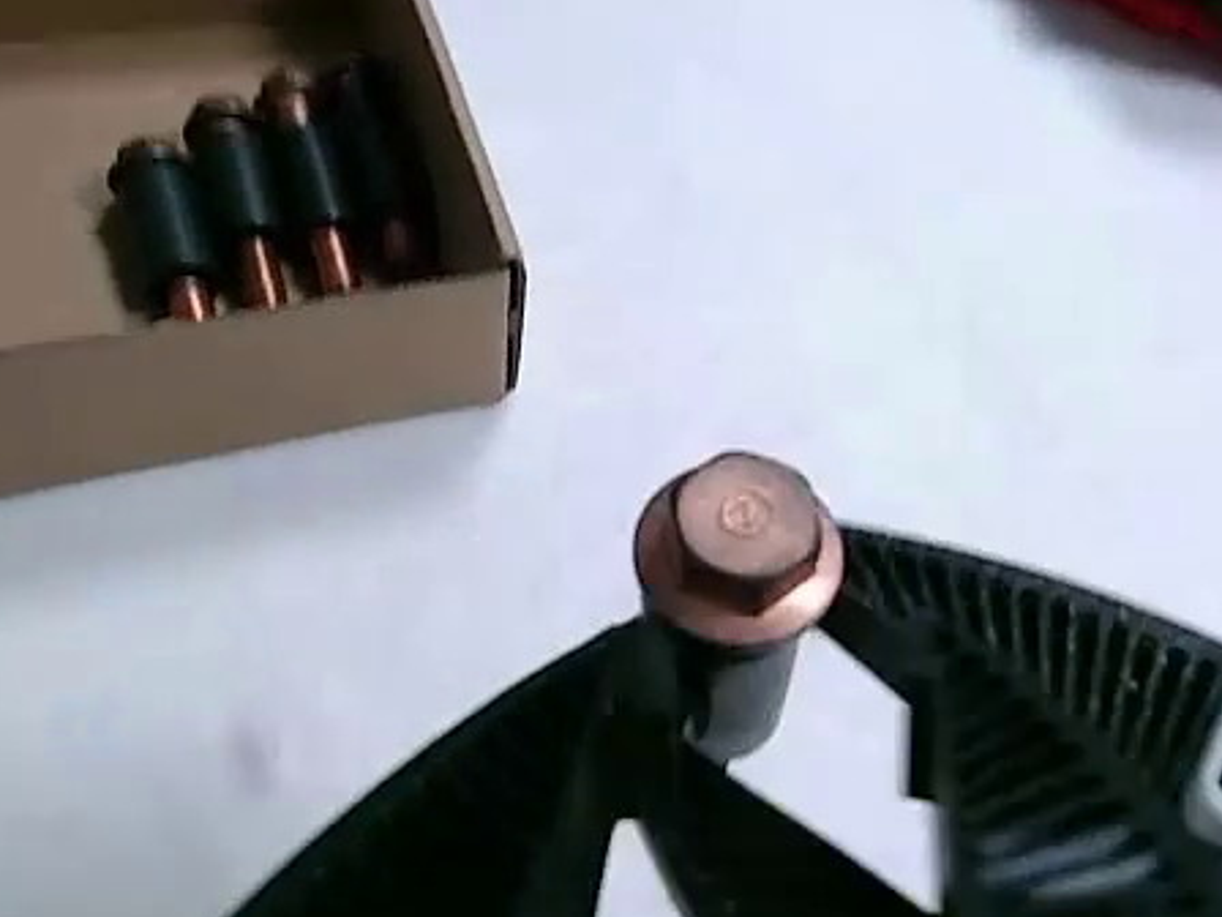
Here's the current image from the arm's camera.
Can I get the width of the copper bolt located at [737, 549]? Use a full sentence. Answer: The real width of the copper bolt located at [737, 549] is roughly 0.8 inches.
Depth-wise, the copper bolt located at [737, 549] or the cardboard box: which comes first? Use a full sentence. Answer: Between the cardboard box and the copper bolt located at [737, 549], the nearer to the camera turns out to be the copper bolt.
How far apart, point to point, are the cardboard box located at [53, 23] and the copper bolt located at [737, 549]? Use a full sentence. Answer: The estimated distance from the copper bolt located at [737, 549] to the cardboard box located at [53, 23] is 12.7 inches.
